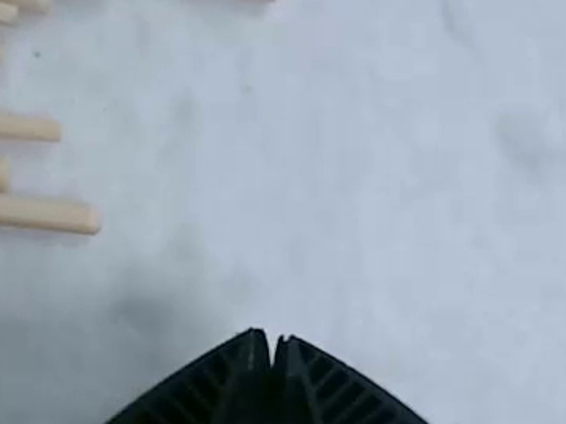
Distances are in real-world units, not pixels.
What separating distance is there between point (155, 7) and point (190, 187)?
1.53 inches

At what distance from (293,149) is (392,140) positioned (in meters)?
0.025

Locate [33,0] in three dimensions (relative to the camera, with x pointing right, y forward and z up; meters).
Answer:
(-0.048, 0.147, 0.041)

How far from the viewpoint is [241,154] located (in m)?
0.159

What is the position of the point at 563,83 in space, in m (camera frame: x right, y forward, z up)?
(0.072, 0.184, 0.033)

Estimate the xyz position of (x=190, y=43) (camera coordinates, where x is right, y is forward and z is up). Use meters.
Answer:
(-0.020, 0.160, 0.036)

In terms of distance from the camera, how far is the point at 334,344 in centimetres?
15.8

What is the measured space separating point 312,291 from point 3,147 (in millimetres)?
69

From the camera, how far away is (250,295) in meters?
0.154

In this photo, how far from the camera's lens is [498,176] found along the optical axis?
17.6cm

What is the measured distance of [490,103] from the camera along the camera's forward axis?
0.584 feet

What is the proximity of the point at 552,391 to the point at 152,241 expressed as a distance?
0.104 metres

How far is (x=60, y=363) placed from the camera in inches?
5.59

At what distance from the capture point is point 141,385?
145mm

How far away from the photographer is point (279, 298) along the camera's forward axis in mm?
156

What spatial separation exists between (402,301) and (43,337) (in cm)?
7.8

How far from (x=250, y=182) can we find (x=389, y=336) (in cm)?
4.7

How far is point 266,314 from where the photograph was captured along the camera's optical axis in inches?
6.08
